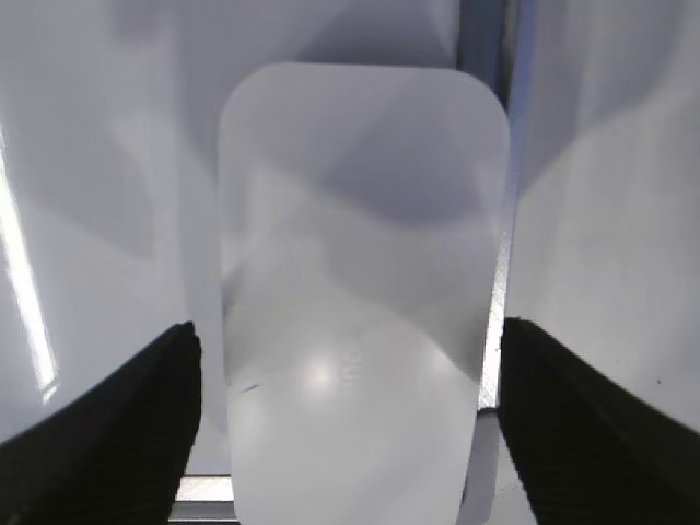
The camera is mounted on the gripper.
Prompt: Compute the norm of the vector from the spot at 444,120 to the spot at 417,396. Measure in cm. A rough figure will do. Reply in plain English.
Response: ~6 cm

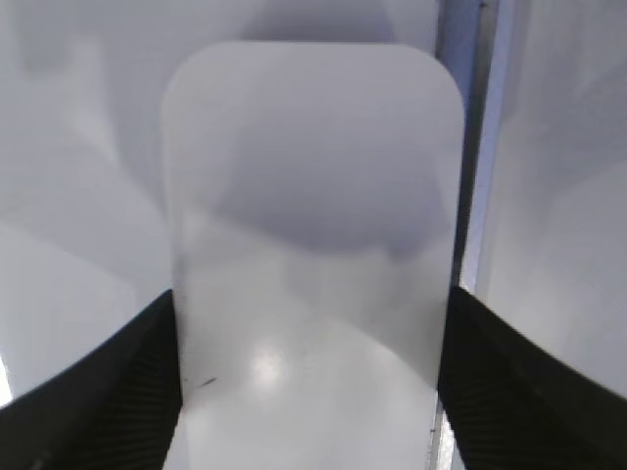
Prompt: Compute the norm of the vector from the spot at 57,332 to the spot at 266,364. Measure in cm. A rough figure will do. Reply in plain English.
Response: ~7 cm

